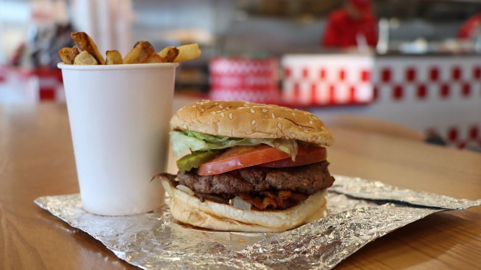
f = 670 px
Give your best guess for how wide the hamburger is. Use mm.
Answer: 119
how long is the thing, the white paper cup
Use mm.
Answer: 106
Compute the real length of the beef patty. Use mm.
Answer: 109
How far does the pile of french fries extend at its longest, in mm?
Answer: 98
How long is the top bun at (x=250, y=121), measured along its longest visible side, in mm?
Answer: 108
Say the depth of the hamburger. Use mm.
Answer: 470
